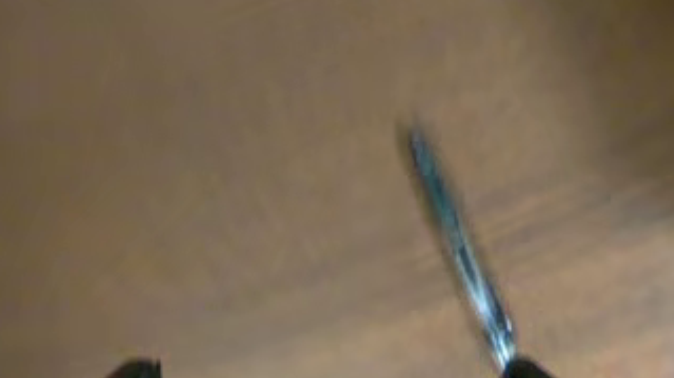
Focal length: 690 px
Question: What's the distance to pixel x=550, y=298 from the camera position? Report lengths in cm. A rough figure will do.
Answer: 36 cm.

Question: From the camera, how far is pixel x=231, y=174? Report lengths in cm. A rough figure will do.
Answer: 40 cm.

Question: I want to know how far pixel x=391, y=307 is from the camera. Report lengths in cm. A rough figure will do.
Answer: 38 cm.

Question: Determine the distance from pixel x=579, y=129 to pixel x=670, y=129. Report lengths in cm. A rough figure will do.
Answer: 4 cm.

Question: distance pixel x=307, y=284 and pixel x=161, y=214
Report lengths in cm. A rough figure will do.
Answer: 10 cm.

